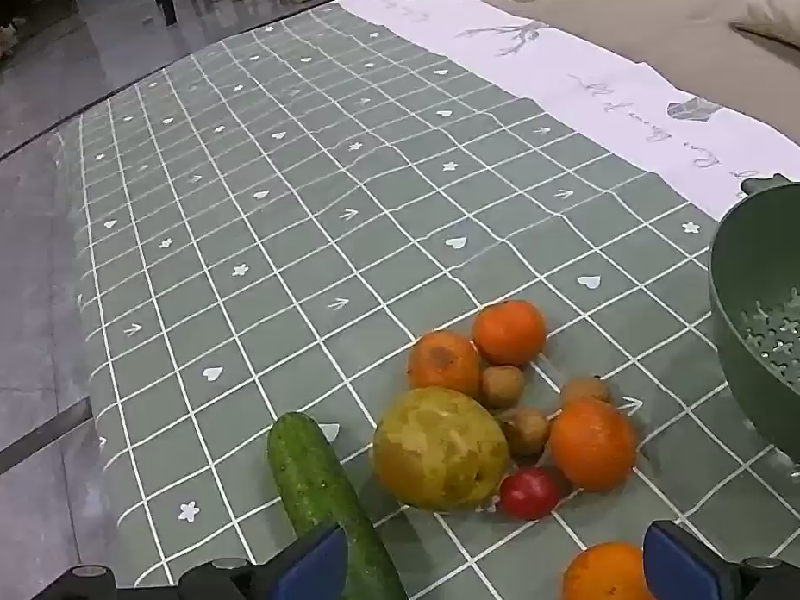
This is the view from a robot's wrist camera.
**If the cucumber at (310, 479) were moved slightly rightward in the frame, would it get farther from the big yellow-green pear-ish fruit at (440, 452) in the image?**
no

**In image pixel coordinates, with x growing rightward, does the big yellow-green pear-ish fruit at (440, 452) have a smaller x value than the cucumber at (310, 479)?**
no

